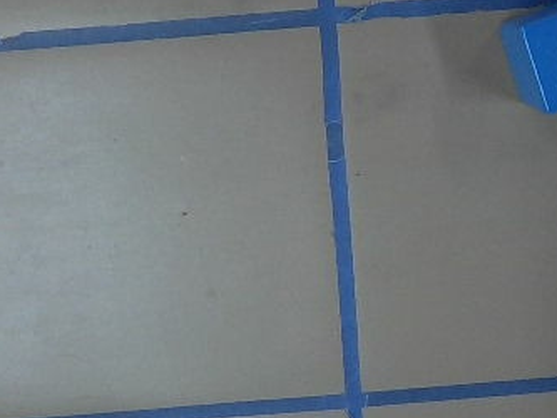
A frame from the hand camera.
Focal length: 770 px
The scene depth at the spot at (280,300) is 0.49 m.
Judging by eye, the spot at (429,37) is 0.44 m from the camera.
The Euclidean distance from the spot at (511,183) to the spot at (231,301) measures 0.19 m.
The z-distance from the camera to the spot at (345,209) is 0.47 m.
The distance separating the spot at (208,323) and the spot at (280,300) is roughly 0.05 m.
From where the picture was taken, the spot at (208,323) is about 0.49 m away.
Measured point to point, the spot at (345,209) and the spot at (94,301) are 0.16 m apart.
The spot at (511,183) is at a depth of 0.46 m.
